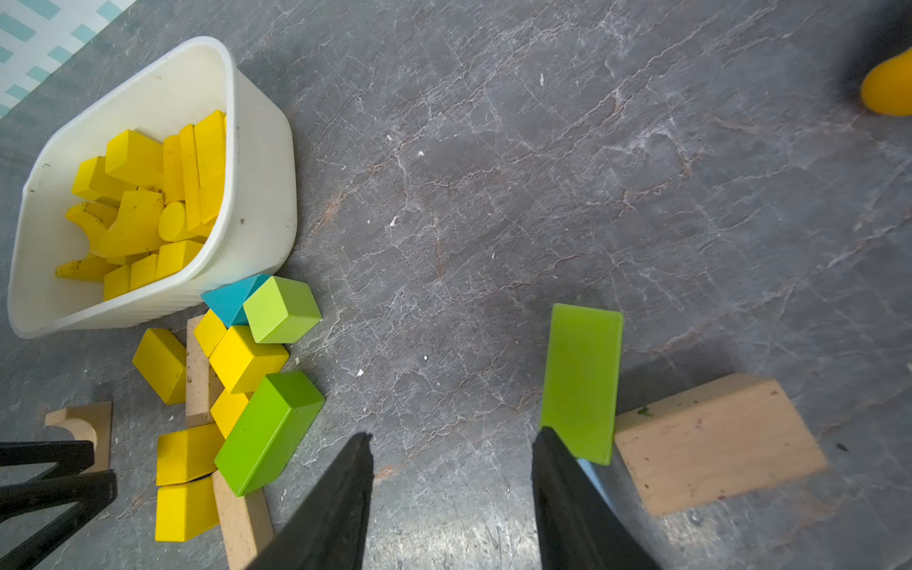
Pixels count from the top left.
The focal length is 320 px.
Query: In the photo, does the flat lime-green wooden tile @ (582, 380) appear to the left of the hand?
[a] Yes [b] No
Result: [b]
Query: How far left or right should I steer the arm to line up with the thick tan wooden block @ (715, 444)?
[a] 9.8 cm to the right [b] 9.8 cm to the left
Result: [a]
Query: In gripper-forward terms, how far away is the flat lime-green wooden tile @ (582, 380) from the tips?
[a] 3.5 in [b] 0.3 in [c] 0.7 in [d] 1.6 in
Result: [d]
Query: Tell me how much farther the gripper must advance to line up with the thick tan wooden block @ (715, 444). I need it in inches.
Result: 0.7 in
